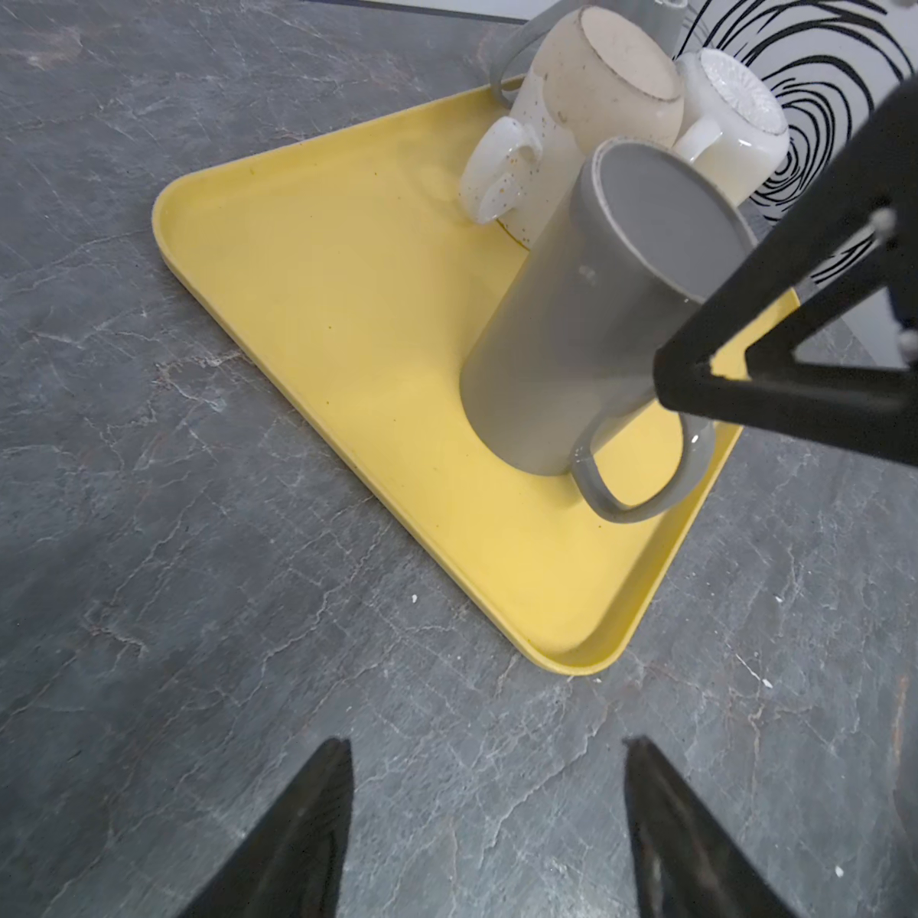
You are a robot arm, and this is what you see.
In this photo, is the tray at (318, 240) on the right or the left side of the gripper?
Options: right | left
left
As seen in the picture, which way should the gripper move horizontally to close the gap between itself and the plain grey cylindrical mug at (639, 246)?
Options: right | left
right
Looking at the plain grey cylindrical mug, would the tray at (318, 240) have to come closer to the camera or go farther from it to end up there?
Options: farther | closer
closer
